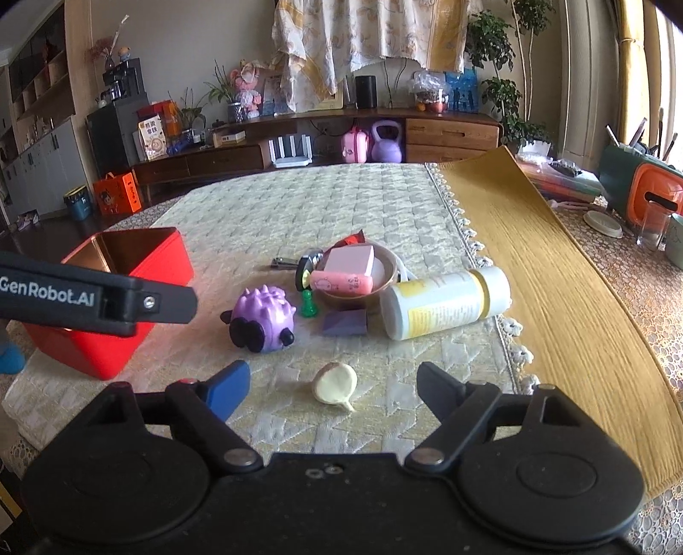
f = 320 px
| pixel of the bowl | (384,273) |
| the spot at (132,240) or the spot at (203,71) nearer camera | The spot at (132,240). |
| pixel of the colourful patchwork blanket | Colourful patchwork blanket not found. |
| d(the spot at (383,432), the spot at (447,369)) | 0.07 metres. |
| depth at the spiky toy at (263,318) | 0.23 metres. |
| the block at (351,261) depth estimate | 0.29 metres. |
